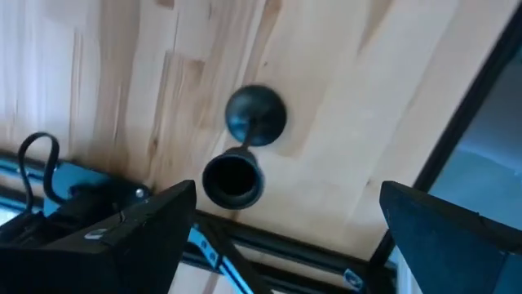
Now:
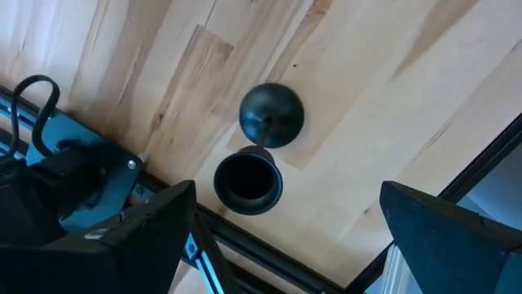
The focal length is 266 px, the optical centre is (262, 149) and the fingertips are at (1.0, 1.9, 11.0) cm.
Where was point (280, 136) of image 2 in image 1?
[269, 133]
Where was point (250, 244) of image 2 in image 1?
[268, 240]
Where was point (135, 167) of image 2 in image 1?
[143, 195]
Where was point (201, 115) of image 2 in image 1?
[191, 132]
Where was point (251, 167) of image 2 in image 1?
[235, 167]
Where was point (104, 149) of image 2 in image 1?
[112, 185]
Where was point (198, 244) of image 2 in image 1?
[218, 251]
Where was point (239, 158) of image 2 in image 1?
[220, 161]
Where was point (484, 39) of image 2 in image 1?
out of view
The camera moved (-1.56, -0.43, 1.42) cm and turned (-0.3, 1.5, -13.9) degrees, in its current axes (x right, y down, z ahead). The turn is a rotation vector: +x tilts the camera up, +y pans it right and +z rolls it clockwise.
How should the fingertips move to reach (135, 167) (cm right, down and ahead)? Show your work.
In image 1: (143, 195)
Lens distortion: small
Without the rotation = (143, 195) rotated by (0.3, -1.5, 13.9) degrees = (127, 163)
Parallax in x = 127 − 135 = -8 px, too small to triangulate
Depth by eye ≈ 29.6 cm
Right of the camera ≈ -14.3 cm
Down from the camera ≈ 2.1 cm
Offset = (right, down, depth) − fingertips = (-14.3, 2.1, 29.6) − (1.0, 1.9, 11.0) = (-15.3, 0.2, 18.6) cm
If I closed now, would that point be between the fingertips? no
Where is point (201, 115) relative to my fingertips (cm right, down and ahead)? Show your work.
In image 1: (191, 132)
Lens distortion: small
Without the rotation = (191, 132) rotated by (0.3, -1.5, 13.9) degrees = (190, 113)
Parallax in x = 190 − 201 = -11 px
Pixels from centre = 190 − 262 = -72 px
Depth = (focal length × move right − pixels from centre × move ahead) ÷ parallax = (266 × (-1.56) − (-72) × 1.42) ÷ (-11) = (-414.96 − (-102.24)) ÷ (-11) = -312.72 ÷ (-11) = 28.4 cm
Right of the camera = (x − centre x) × depth ÷ focal length = (201 − 262) × 28.4 ÷ 266 = -6.5 cm
Down from the camera = (y − centre y) × depth ÷ focal length = (115 − 149) × 28.4 ÷ 266 = -3.6 cm
Offset = (right, down, depth) − fingertips = (-6.5, -3.6, 28.4) − (1.0, 1.9, 11.0) = (-7.5, -5.5, 17.4) cm
If I closed now, would that point be between the fingertips? no
